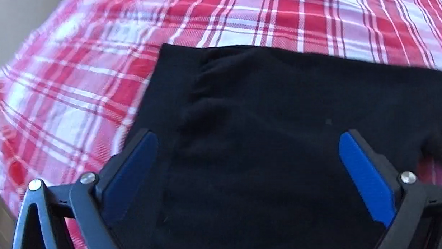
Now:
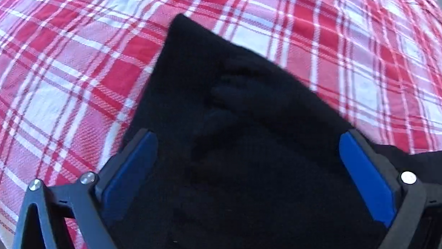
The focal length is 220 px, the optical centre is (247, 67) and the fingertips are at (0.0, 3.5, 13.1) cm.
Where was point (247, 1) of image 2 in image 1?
[232, 8]
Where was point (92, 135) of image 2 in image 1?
[105, 140]
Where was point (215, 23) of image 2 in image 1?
[202, 34]
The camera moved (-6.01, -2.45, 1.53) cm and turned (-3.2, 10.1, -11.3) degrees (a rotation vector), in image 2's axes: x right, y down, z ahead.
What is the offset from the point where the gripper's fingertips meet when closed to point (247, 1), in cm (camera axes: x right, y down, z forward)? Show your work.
Match in image 1: (232, 8)
Lens distortion: small
Without the rotation = (232, 8) rotated by (3.2, -10.1, 11.3) degrees = (206, -13)
Shift in x = 206 - 247 = -41 px
Pixels from centre = 206 - 247 = -41 px
Depth = (focal length × move right - pixels from centre × move ahead) / shift = (220 × (-6.01) - (-41) × 1.53) / (-41) = (-1322.2 - (-62.73)) / (-41) = -1259.47 / (-41) = 30.7 cm
Right of the camera ≈ 0.0 cm
Down from the camera ≈ -9.5 cm
Offset = (right, down, depth) - fingertips = (0.0, -9.5, 30.7) - (0.0, 3.5, 13.1) = (0.0, -13.0, 17.6) cm
If I closed now, would that point be between the fingertips? no
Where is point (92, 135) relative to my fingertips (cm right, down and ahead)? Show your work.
Match in image 1: (105, 140)
Lens distortion: too large to triangulate
Estimated depth ≈ 14.4 cm
Right of the camera ≈ -12.9 cm
Down from the camera ≈ 5.7 cm
Offset = (right, down, depth) - fingertips = (-12.9, 5.7, 14.4) - (0.0, 3.5, 13.1) = (-12.9, 2.2, 1.3) cm
If I closed now, would that point be between the fingertips? no
